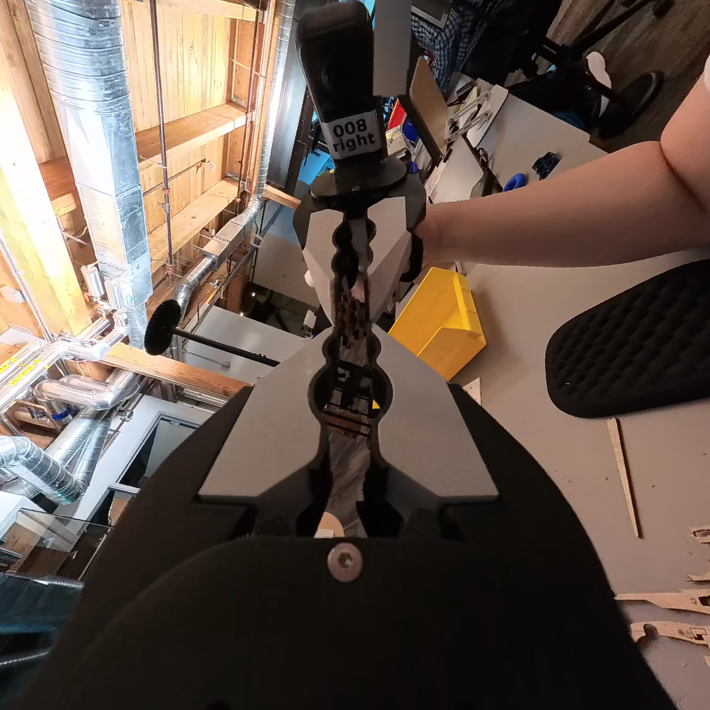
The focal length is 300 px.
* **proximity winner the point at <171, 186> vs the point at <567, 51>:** the point at <567, 51>
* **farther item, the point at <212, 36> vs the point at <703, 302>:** the point at <212, 36>
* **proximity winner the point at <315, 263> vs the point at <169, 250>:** the point at <315, 263>
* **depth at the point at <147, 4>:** 2.85 m
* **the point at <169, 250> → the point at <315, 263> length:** 4.40 m
